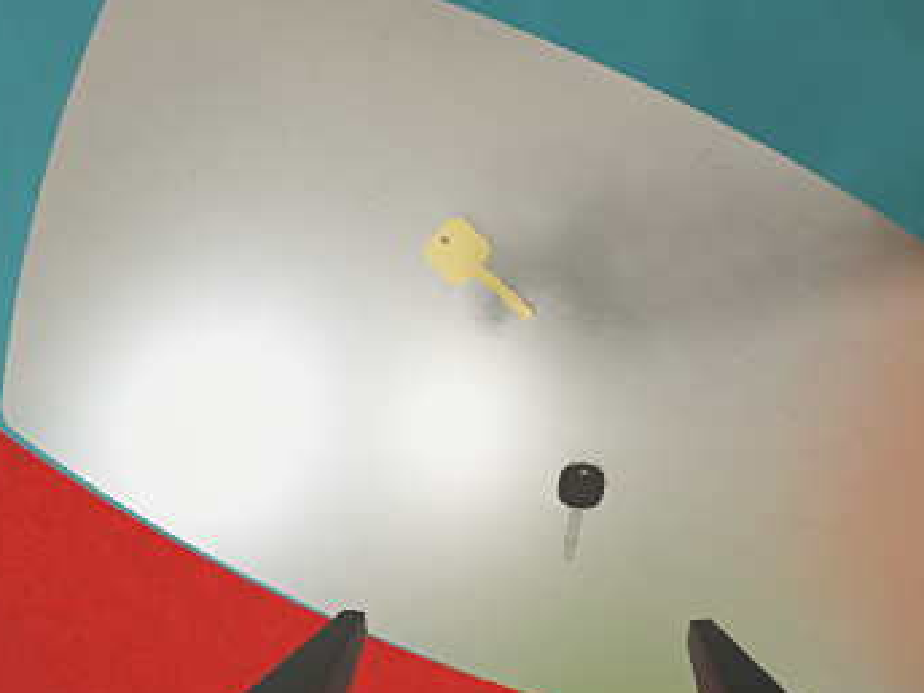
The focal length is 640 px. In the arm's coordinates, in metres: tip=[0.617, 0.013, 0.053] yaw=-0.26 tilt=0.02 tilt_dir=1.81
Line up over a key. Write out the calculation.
Key: at (578, 498)
Spot straight below the gripper: (536, 440)
Error right in the picture ≈ 0.022 m
Error up in the picture ≈ -0.028 m
Picture right, in the arm's axes = (cos(yaw), sin(yaw)) = (cos(-0.26), sin(-0.26)) = (0.966, -0.257)
Picture up, in the arm's axes = (-sin(yaw), cos(yaw)) = (0.257, 0.966)
Move = error right * picture right + error up * picture up = 0.022 * (0.966, -0.257) + (-0.028) * (0.257, 0.966) = (0.014, -0.033) m
Goal = tip + move = (0.617, 0.013) + (0.014, -0.033) = (0.631, -0.020) m
Distance to move = sqrt(0.014^2 + (-0.033)^2) = 0.036 m
Lined up to begin with (within 0.02 m)? 0.036 >= 0.02, so no
